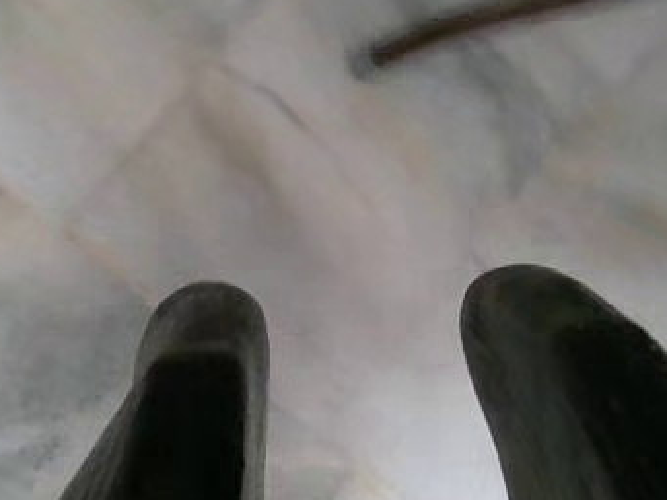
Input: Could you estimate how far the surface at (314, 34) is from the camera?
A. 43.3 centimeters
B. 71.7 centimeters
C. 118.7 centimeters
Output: B
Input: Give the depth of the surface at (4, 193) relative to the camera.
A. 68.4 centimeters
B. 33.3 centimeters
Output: A
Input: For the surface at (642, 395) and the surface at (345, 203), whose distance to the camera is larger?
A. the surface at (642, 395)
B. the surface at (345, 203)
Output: B
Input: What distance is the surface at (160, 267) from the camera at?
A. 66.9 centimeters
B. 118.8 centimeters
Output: A
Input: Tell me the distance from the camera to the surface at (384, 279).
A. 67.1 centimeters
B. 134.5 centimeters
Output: A
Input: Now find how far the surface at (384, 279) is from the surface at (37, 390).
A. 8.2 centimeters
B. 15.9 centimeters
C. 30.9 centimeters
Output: C
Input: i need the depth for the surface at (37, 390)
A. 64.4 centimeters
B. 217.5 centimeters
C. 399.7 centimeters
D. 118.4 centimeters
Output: A
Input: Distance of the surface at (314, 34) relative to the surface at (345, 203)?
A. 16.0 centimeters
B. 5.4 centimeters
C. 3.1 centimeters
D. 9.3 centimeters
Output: A
